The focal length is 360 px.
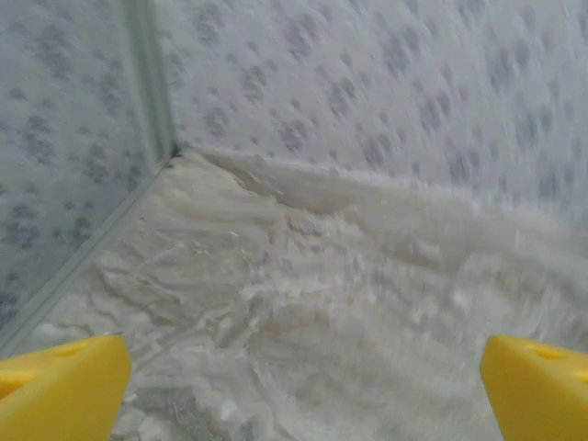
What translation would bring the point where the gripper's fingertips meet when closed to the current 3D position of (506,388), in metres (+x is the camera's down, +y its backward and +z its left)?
(0.004, 0.010, -0.047)

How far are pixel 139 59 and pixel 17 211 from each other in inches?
9.32

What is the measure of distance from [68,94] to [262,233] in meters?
0.250

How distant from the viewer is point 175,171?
1.579 feet

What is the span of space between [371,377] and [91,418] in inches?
9.81

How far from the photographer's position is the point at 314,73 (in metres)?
0.442

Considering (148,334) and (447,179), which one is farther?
(447,179)

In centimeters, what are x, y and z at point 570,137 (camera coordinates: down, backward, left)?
(-9.9, -42.0, -32.0)

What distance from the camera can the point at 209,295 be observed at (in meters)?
0.339

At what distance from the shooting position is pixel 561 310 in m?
0.349

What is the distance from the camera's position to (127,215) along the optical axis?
0.418m

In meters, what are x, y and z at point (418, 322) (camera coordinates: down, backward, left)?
(0.093, -0.330, -0.110)

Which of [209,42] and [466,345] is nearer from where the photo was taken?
[466,345]

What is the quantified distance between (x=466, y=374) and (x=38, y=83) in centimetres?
46.5

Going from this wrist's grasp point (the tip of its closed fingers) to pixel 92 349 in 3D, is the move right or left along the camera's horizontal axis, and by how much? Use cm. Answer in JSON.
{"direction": "left", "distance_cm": 4.8}

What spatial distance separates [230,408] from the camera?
266mm

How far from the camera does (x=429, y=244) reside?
15.96 inches

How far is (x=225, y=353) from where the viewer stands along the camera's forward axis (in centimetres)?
29.7

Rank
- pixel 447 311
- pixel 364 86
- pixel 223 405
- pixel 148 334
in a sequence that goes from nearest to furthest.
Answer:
pixel 223 405 → pixel 148 334 → pixel 447 311 → pixel 364 86

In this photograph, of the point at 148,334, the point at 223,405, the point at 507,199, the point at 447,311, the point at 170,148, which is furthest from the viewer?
the point at 170,148

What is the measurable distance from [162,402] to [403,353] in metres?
0.197

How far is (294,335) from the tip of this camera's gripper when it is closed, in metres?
0.230

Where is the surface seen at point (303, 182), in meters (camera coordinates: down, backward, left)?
(-0.051, -0.479, -0.007)

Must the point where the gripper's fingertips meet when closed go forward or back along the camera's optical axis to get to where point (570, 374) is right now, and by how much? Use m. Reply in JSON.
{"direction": "back", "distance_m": 0.024}

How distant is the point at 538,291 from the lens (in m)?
0.365

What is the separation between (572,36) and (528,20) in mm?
47
